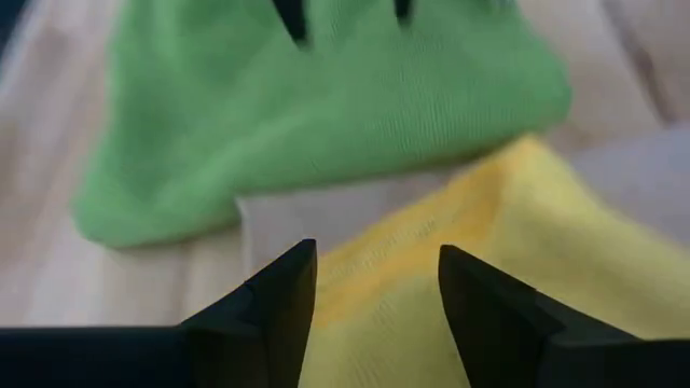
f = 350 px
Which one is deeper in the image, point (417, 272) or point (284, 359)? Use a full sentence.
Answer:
Comparing point (417, 272) and point (284, 359), the more distant object is point (417, 272).
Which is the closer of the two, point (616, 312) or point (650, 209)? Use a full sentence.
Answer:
Between point (616, 312) and point (650, 209), the one closer to the camera is point (616, 312).
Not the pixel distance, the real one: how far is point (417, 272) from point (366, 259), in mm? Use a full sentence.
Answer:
The 3D distance between point (417, 272) and point (366, 259) comes to 18mm.
